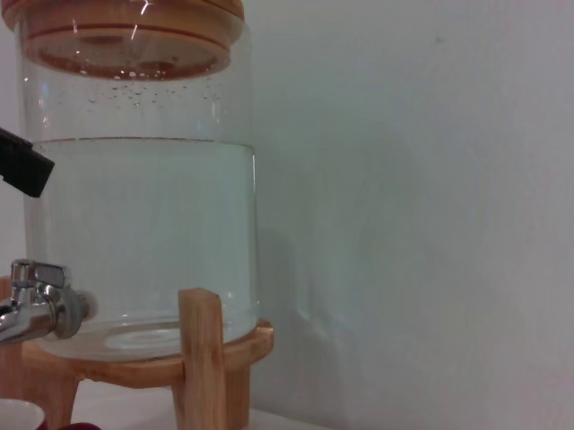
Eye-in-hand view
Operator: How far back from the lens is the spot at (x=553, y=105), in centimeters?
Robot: About 35.9 cm from the camera.
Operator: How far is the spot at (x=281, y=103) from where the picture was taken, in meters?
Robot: About 0.471 m from the camera.
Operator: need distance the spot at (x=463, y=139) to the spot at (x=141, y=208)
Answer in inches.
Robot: About 9.0 in apart.
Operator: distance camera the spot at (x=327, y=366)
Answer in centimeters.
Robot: Approximately 47.1 cm.
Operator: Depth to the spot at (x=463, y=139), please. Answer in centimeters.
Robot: It's about 39.2 cm away.
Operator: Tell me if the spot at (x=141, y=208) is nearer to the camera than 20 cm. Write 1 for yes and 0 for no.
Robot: 0
